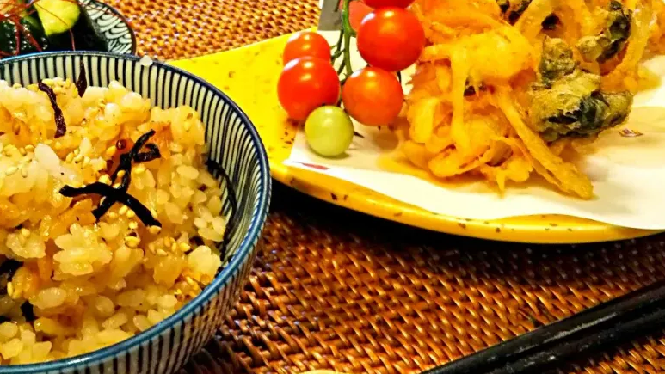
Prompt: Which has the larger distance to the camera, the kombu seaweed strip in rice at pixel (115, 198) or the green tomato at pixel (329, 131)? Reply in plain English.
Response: I think the green tomato.

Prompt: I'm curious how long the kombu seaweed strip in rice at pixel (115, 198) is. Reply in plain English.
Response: Looks like 2.9 cm.

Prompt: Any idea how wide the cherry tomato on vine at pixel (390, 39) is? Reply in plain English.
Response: roughly 2.4 cm

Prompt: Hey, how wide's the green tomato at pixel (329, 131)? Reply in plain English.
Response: It measures about 1.7 cm.

